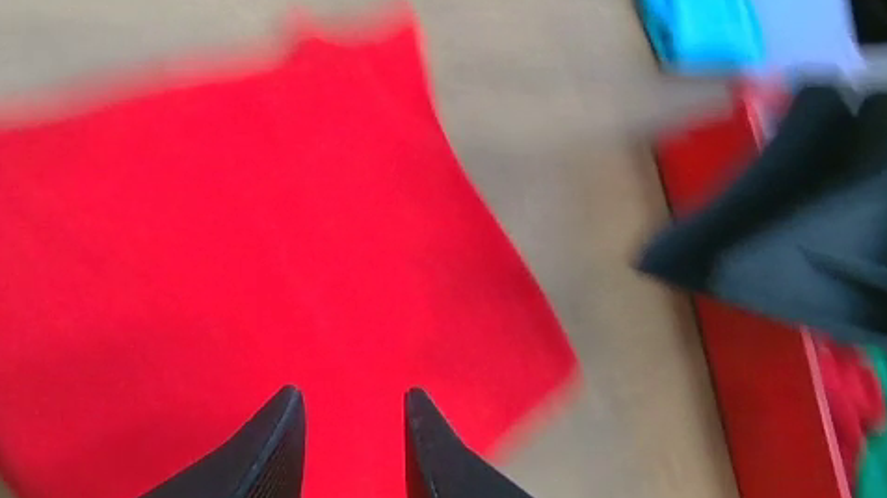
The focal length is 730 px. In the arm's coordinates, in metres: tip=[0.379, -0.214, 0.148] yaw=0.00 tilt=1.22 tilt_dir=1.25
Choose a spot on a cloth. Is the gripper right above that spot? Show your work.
Cloth: pixel (149, 251)
Going straight down, the gripper lands at: (114, 431)
Gap right in the image ≈ 0.009 m
Gap up in the image ≈ 0.064 m
Image right, in the arm's axes = (cos(yaw), sin(yaw)) = (cos(0.00), sin(0.00)) = (1.000, 0.000)
Image up, in the arm's axes = (-sin(yaw), cos(yaw)) = (0.000, 1.000)
Move = gap right × image right + gap up × image up = 0.009 × (1.000, 0.000) + 0.064 × (0.000, 1.000) = (0.009, 0.064) m
New position = tip + move = (0.379, -0.214) + (0.009, 0.064) = (0.388, -0.150) m
Length of the move = √(0.009² + 0.064²) = 0.065 m
Lined up (within 0.02 m)? 0.065 ≥ 0.02, so no
